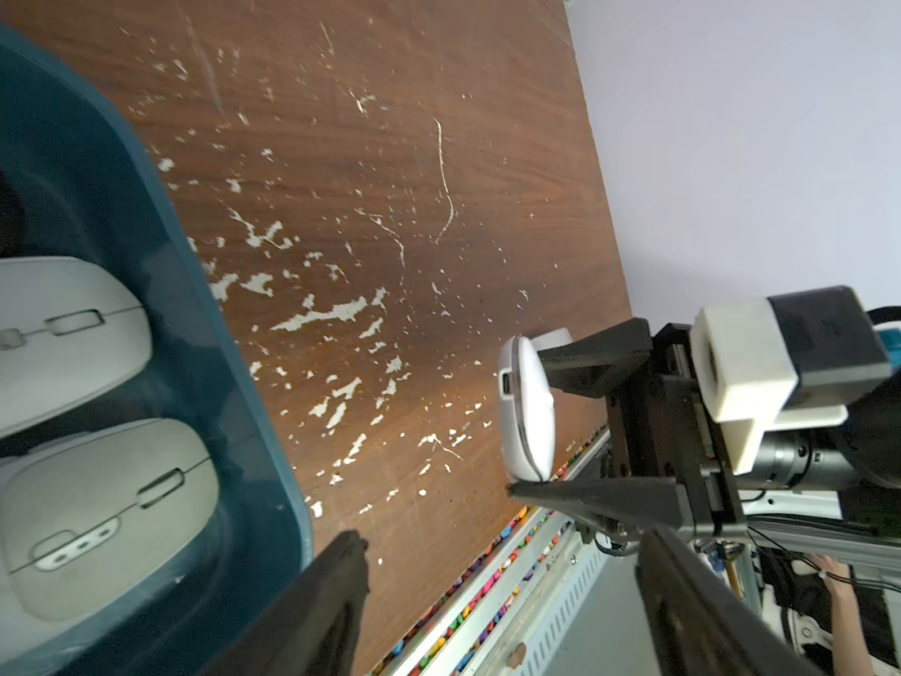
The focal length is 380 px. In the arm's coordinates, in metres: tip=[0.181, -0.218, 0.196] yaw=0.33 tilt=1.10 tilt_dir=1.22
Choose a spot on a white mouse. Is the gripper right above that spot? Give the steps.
White mouse: at (50, 329)
Where the gripper would land: (284, 509)
Offset right in the picture ≈ -0.081 m
Offset up in the picture ≈ 0.064 m
Picture right, in the arm's axes = (cos(yaw), sin(yaw)) = (cos(0.33), sin(0.33)) = (0.946, 0.324)
Picture up, in the arm's axes = (-sin(yaw), cos(yaw)) = (-0.324, 0.946)
Move = offset right * picture right + offset up * picture up = -0.081 * (0.946, 0.324) + 0.064 * (-0.324, 0.946) = (-0.097, 0.034) m
Target = tip + move = (0.181, -0.218) + (-0.097, 0.034) = (0.084, -0.184) m
Length of the move = sqrt((-0.097)^2 + 0.034^2) = 0.103 m
Lined up (within 0.02 m)? 0.103 >= 0.02, so no
